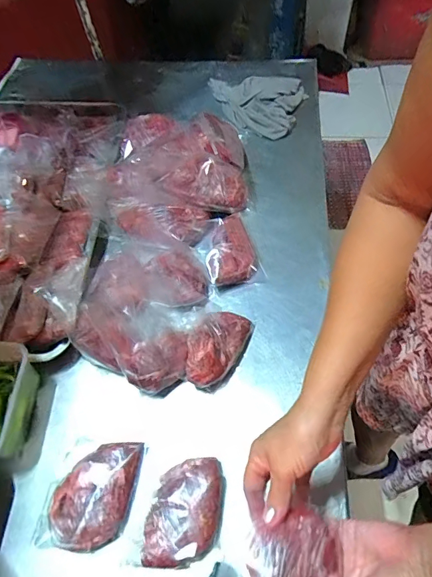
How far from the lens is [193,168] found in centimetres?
71.4

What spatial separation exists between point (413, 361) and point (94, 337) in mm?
426

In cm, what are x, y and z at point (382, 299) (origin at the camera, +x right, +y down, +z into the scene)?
(15.5, 1.0, 37.3)

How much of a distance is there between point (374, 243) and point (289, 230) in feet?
1.28

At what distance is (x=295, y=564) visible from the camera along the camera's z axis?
370 millimetres

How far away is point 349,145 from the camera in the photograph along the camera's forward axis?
5.591 feet

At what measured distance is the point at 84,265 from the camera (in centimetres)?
65.7

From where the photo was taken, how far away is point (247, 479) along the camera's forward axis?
41.8cm

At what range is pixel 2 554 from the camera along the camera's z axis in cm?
53.0

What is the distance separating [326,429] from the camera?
1.256ft

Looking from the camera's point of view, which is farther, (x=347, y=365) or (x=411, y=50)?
(x=411, y=50)

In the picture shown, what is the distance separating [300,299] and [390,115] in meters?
1.49

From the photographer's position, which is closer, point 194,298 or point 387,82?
point 194,298

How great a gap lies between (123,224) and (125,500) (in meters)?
0.43

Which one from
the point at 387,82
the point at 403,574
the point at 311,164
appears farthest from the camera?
the point at 387,82

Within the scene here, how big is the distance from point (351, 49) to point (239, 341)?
6.160ft

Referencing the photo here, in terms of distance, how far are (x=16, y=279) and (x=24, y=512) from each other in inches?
13.46

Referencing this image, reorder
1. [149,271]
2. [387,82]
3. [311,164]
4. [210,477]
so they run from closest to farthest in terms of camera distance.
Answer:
[210,477]
[149,271]
[311,164]
[387,82]

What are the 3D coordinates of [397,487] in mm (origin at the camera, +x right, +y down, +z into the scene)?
(214, 234, 471)

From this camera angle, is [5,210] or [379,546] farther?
[5,210]

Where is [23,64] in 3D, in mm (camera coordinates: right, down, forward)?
(-470, -548, 1049)

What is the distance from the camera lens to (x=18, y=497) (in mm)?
566

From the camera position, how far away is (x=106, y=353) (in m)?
0.62
